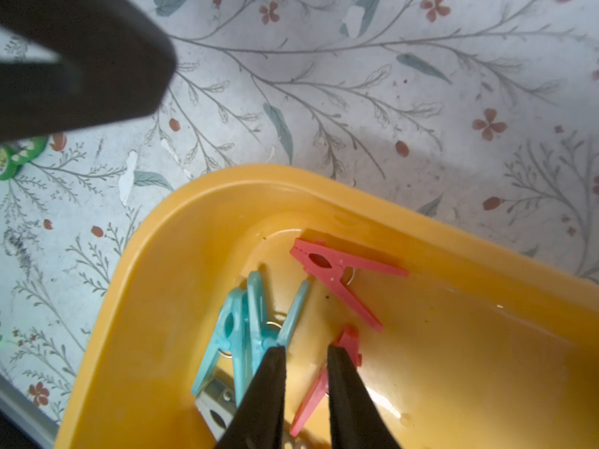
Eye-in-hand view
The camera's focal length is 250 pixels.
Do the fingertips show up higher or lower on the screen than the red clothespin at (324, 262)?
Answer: lower
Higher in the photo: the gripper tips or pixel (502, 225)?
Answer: pixel (502, 225)
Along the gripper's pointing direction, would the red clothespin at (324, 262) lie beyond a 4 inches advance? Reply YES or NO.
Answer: NO
